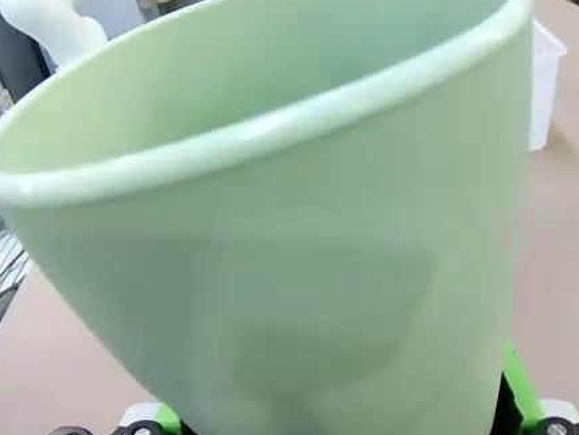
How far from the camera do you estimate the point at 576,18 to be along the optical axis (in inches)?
18.79

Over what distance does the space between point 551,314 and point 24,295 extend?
339 millimetres

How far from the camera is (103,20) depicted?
3494 mm

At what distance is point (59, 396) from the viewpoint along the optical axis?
236 millimetres

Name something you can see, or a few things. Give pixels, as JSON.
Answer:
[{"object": "cup", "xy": [314, 226]}]

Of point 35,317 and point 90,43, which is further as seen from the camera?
point 90,43

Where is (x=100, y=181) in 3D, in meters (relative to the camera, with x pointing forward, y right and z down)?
(0.050, -0.021, -0.004)

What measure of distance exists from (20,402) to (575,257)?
1.018ft

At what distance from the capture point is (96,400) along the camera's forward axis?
228 mm

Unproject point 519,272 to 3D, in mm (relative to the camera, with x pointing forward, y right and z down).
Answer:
(219, 111, 28)

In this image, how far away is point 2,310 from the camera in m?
0.497

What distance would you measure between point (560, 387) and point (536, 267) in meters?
0.070

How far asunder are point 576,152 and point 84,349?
12.96 inches

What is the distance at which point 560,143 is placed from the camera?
29.2 centimetres

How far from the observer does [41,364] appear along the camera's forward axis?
0.261m

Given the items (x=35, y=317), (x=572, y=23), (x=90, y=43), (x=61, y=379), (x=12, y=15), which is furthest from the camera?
(x=90, y=43)

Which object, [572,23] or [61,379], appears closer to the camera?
[61,379]

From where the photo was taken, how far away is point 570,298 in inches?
7.72
